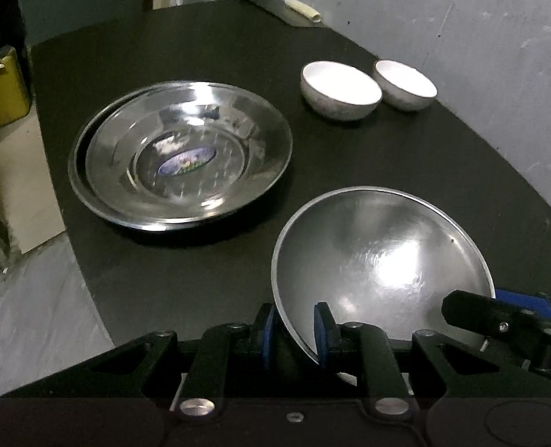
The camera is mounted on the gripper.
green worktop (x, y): Not found.
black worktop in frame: True.
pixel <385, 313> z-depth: 18.1 cm.
